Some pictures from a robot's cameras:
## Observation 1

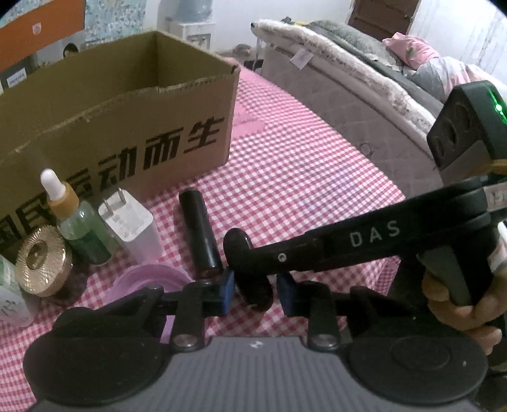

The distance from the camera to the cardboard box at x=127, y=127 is 14.0cm.
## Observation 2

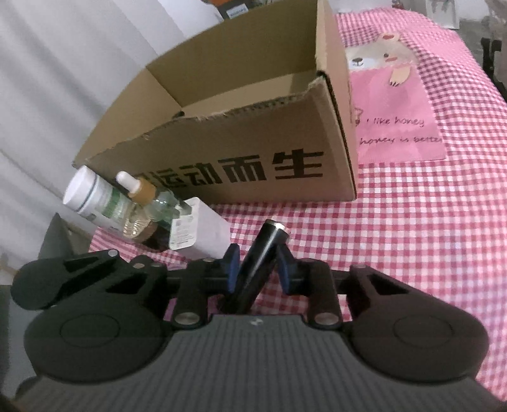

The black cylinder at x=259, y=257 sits 13.8cm from the camera.
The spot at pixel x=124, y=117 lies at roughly 32.3cm from the camera.
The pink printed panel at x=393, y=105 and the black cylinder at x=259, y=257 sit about 20.5cm from each other.
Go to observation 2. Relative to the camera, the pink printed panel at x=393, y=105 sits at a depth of 20.5cm.
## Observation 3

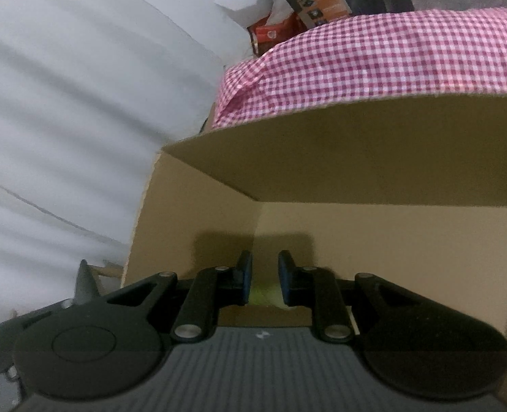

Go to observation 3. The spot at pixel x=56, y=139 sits 74.2cm from the camera.
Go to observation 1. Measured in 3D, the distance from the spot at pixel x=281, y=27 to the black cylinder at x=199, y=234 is 67.4cm.
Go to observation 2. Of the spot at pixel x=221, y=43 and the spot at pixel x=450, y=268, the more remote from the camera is the spot at pixel x=221, y=43.
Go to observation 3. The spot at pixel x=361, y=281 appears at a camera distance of 8.2cm.
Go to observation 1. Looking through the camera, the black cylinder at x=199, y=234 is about 18.3cm away.
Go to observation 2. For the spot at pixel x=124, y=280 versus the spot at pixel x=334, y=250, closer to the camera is the spot at pixel x=124, y=280.
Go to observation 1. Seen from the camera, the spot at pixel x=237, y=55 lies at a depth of 168.1cm.
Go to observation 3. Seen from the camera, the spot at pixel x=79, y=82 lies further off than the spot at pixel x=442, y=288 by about 62.4cm.
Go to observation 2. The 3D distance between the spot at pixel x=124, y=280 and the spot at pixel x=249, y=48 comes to 33.5cm.
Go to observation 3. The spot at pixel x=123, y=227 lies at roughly 100.1cm from the camera.
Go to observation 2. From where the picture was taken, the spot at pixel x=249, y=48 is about 29.5cm away.
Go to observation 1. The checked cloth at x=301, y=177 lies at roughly 26.5cm from the camera.
